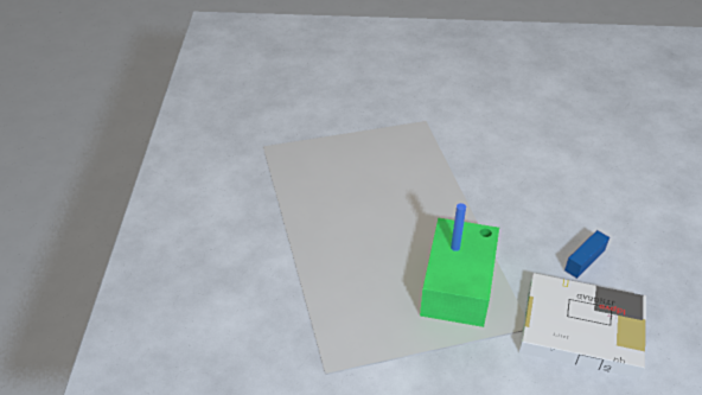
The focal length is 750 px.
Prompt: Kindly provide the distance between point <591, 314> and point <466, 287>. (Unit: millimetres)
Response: Around 138 millimetres

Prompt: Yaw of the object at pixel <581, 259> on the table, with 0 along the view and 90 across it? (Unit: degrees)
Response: Around 44 degrees

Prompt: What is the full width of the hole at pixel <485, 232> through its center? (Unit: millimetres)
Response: Around 13 millimetres

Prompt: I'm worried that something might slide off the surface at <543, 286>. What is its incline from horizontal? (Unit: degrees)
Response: Around 0 degrees

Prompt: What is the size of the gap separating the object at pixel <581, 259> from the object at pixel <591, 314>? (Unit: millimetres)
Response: Around 22 millimetres

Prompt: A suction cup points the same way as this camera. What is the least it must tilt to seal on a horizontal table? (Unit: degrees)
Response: Around 47 degrees

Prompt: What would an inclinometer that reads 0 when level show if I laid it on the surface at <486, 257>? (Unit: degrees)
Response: Around 0 degrees

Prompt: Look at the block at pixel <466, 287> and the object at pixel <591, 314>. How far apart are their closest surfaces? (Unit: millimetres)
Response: Around 41 millimetres

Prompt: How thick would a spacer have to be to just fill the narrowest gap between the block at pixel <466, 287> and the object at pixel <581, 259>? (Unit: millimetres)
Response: Around 81 millimetres

